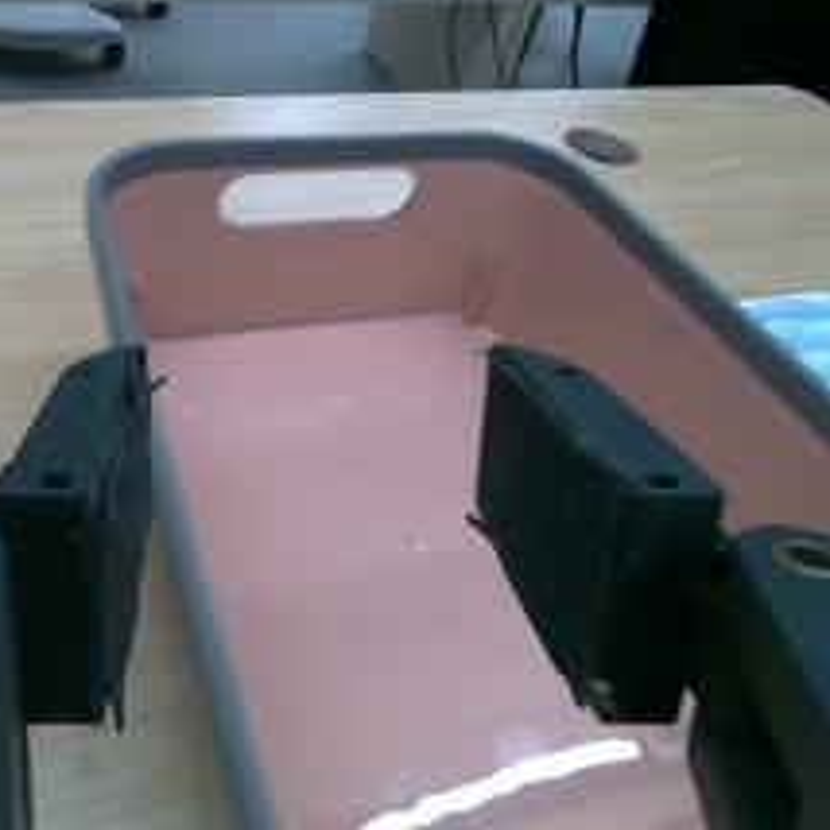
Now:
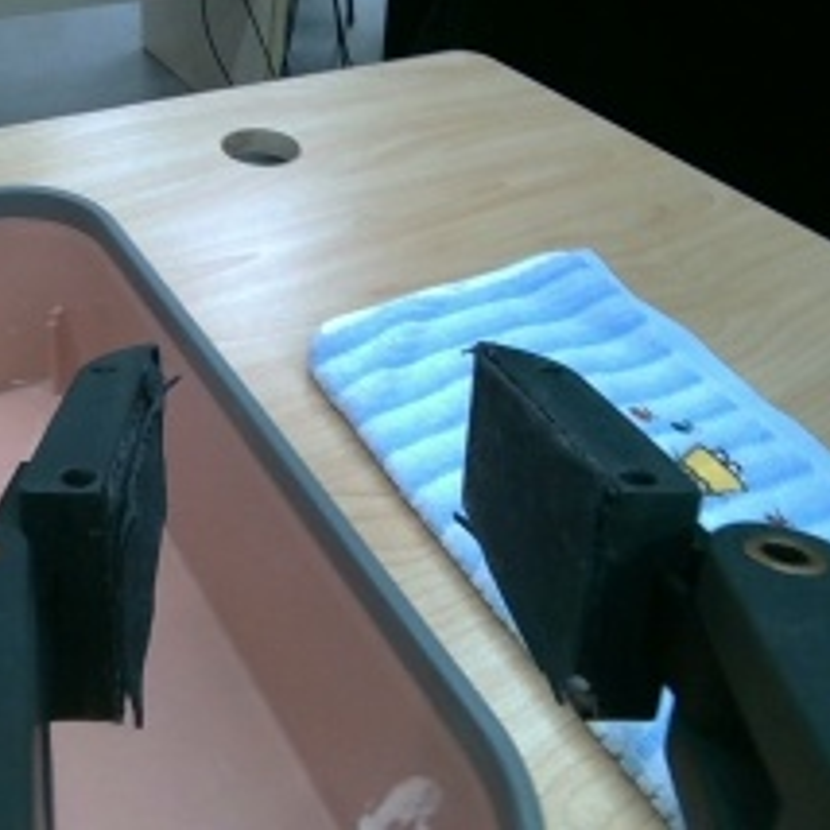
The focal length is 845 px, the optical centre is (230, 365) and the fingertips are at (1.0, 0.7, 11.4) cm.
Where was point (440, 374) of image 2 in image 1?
[826, 368]
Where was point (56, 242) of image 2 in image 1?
[519, 188]
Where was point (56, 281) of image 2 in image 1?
[503, 222]
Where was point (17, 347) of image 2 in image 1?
[444, 276]
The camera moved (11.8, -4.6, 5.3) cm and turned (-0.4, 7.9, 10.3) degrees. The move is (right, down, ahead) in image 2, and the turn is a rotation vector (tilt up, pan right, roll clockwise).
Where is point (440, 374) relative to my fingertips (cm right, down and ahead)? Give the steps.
Same point in image 1: (826, 368)
Lens distortion: small
Corrected for the turn = (826, 368) rotated by (0.4, -7.9, -10.3) degrees = (658, 274)
Parallax in x = 658 - 440 = 218 px
Pixels from centre = 658 - 230 = 428 px
Depth = (focal length * move right - pixels from centre * move ahead) / parallax = (845 * 11.8 - 428 * 5.3) / 218 = (9971 - 2268.4) / 218 = 7702.6 / 218 = 35.3 cm
Right of the camera = (x - centre x) * depth / focal length = (440 - 230) * 35.3 / 845 = 8.8 cm
Down from the camera = (y - centre y) * depth / focal length = (374 - 365) * 35.3 / 845 = 0.4 cm
From the fingertips = (right, down, depth) - fingertips = (8.8, 0.4, 35.3) - (1.0, 0.7, 11.4) = (7.8, -0.3, 23.9) cm
Between the fingers? no
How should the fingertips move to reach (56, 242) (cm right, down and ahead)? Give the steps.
Same point in image 1: (519, 188)
Lens distortion: small
Corrected for the turn = (519, 188) rotated by (0.4, -7.9, -10.3) degrees = (360, 151)
Parallax in x = 360 - 56 = 304 px
Pixels from centre = 360 - 230 = 130 px
Depth = (focal length * move right - pixels from centre * move ahead) / parallax = (845 * 11.8 - 130 * 5.3) / 304 = (9971 - 689) / 304 = 9282 / 304 = 30.5 cm
Right of the camera = (x - centre x) * depth / focal length = (56 - 230) * 30.5 / 845 = -6.3 cm
Down from the camera = (y - centre y) * depth / focal length = (242 - 365) * 30.5 / 845 = -4.4 cm
From the fingertips = (right, down, depth) - fingertips = (-6.3, -4.4, 30.5) - (1.0, 0.7, 11.4) = (-7.3, -5.1, 19.1) cm
Between the fingers? no
